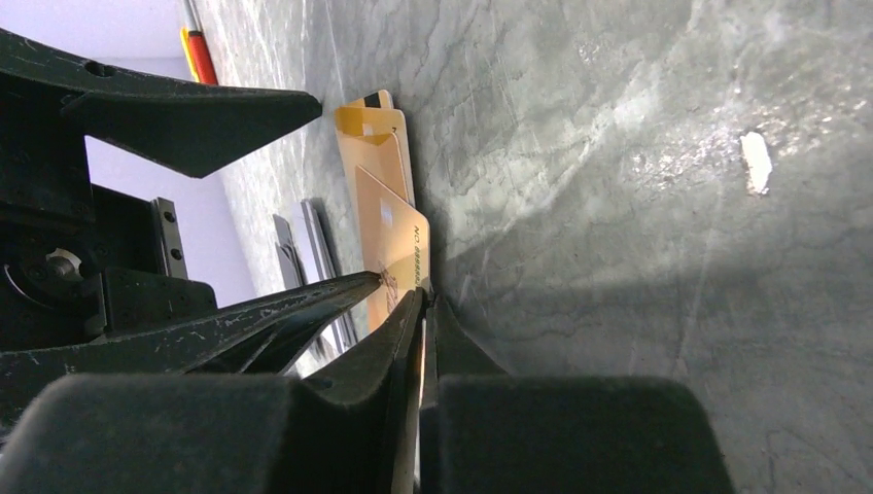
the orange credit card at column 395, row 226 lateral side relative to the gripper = Left.
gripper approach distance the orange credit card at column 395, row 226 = 0.021 m.
